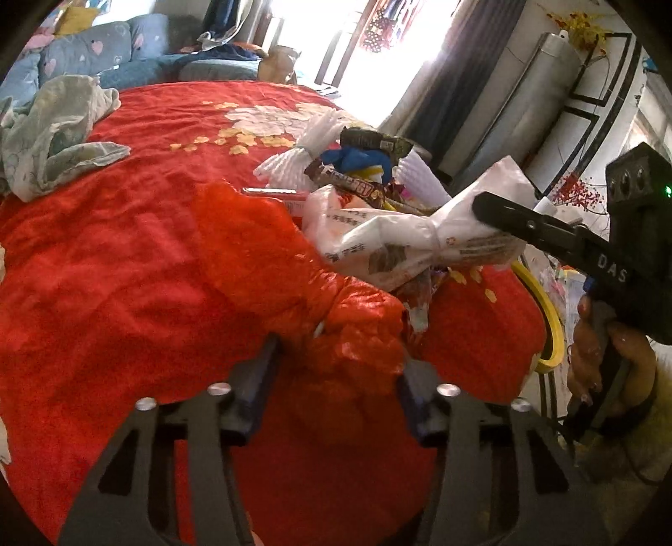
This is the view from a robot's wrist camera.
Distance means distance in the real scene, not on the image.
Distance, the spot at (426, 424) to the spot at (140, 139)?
0.365 meters

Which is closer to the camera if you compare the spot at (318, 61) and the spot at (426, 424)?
the spot at (426, 424)

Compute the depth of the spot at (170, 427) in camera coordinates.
0.057 meters

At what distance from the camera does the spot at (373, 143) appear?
0.248 meters

